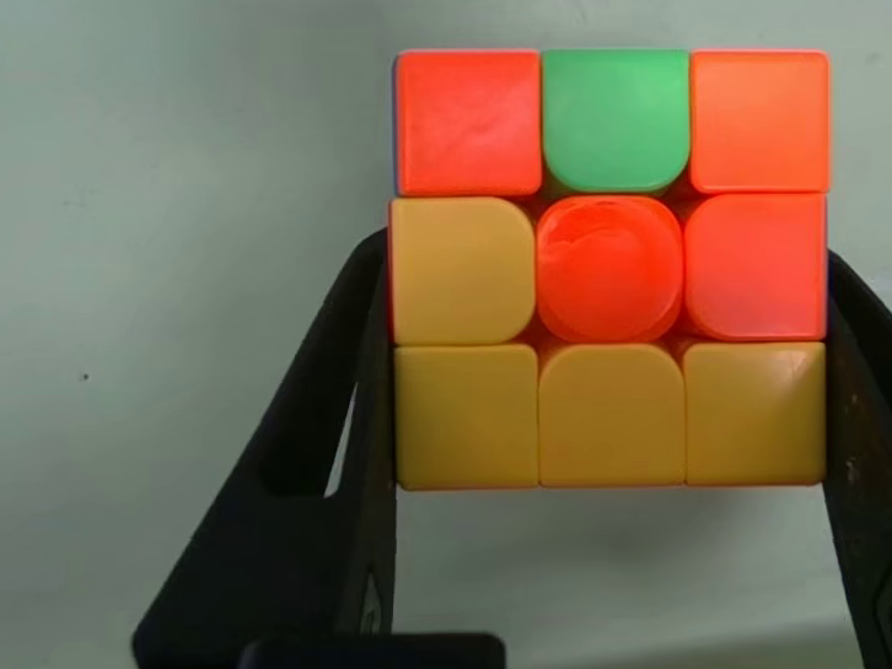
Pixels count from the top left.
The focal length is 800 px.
Judging by the image, how wide do you think the puzzle cube is (centimeters)? Round it. Reply in plain English.
The physical width of the puzzle cube comes out to 2 cm.
dist the puzzle cube near (611, 269) to the tray near (50, 201) (centimeters)? Round it. Reply in plain English.
The Euclidean distance from the puzzle cube to the tray measures 14 cm.
